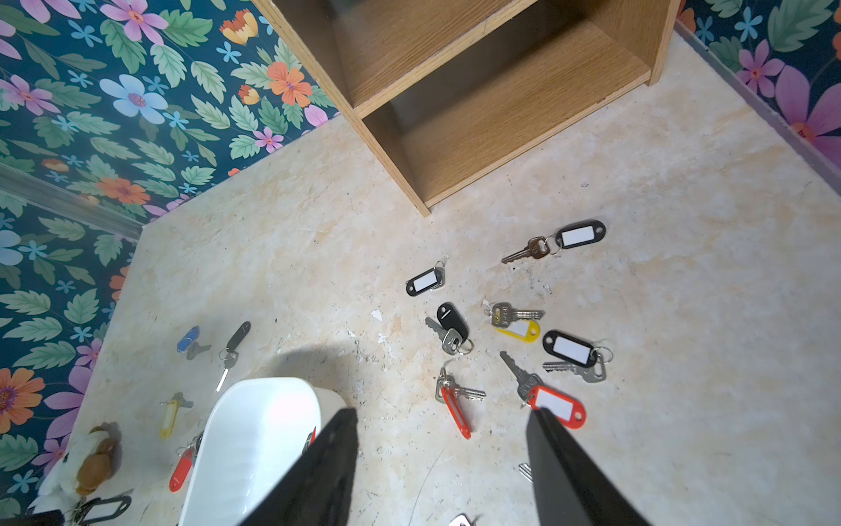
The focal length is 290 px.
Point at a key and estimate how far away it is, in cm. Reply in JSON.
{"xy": [538, 249], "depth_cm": 32.5}
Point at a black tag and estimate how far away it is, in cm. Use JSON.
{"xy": [451, 320], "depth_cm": 33.1}
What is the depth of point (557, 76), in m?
0.392
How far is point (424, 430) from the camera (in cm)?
30.1
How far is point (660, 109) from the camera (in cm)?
33.3
